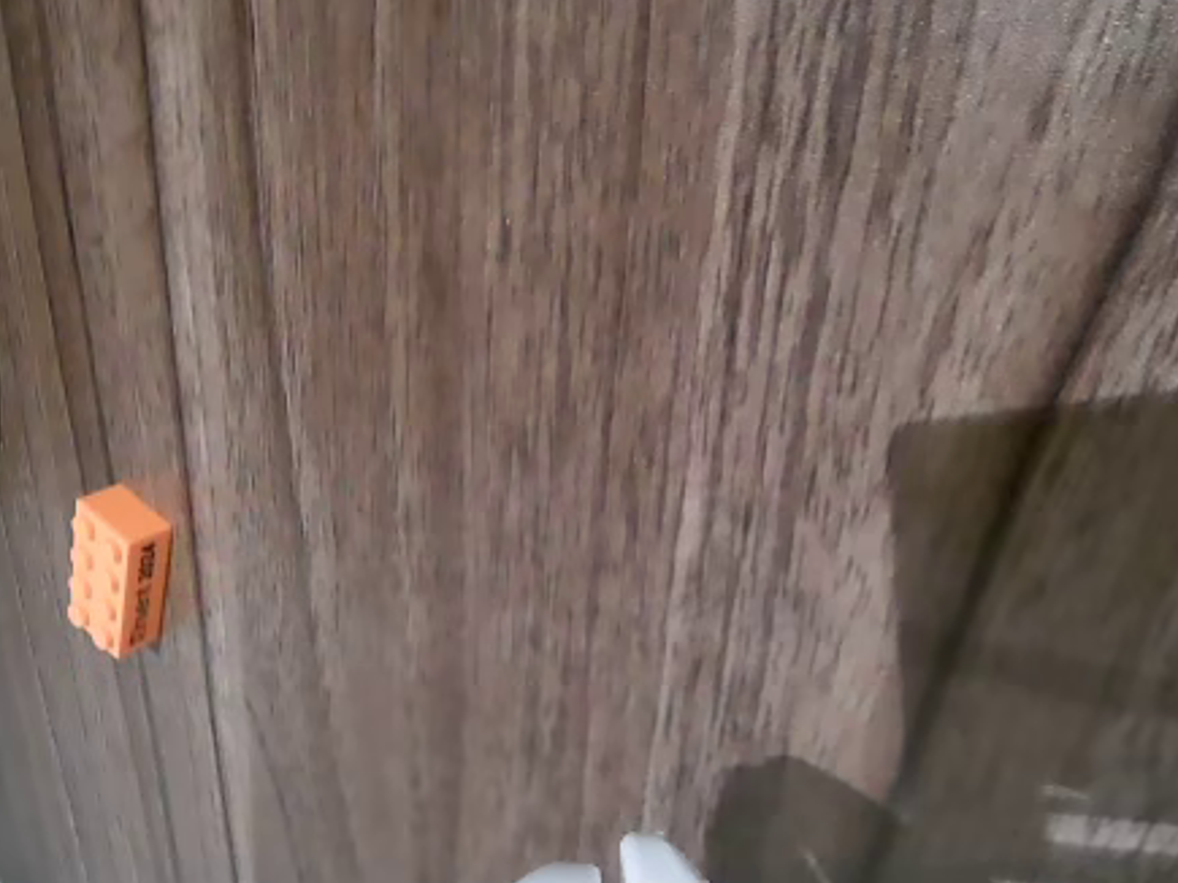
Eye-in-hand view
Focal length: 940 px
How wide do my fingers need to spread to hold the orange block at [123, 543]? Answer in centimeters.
2.1 cm

